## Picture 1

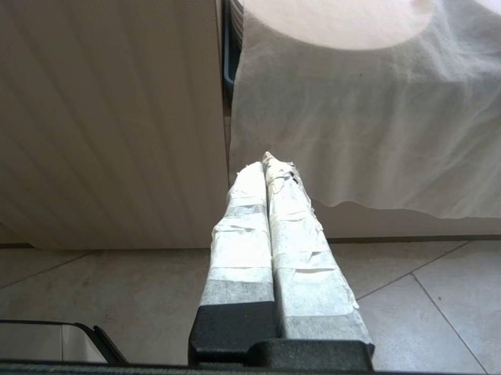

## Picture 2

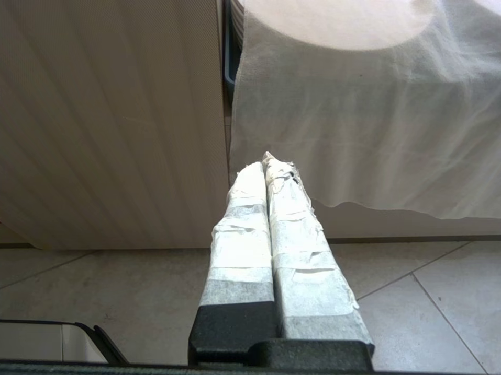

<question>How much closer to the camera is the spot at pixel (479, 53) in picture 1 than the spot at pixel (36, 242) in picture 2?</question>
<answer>10.7 inches</answer>
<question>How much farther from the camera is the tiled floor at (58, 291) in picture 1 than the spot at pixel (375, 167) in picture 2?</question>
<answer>8.2 inches</answer>
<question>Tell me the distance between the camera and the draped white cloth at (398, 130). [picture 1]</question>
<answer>17.0 inches</answer>
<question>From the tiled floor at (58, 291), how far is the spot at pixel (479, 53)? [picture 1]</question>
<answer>32.8 inches</answer>
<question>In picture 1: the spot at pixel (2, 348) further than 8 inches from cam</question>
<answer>Yes</answer>
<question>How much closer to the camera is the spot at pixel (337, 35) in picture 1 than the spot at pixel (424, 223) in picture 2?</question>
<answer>12.5 inches</answer>
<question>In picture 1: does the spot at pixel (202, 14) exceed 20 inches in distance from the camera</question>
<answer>No</answer>
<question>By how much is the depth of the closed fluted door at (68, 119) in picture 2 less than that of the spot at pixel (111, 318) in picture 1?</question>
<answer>12.1 inches</answer>
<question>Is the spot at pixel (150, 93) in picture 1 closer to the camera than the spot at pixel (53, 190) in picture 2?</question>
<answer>Yes</answer>
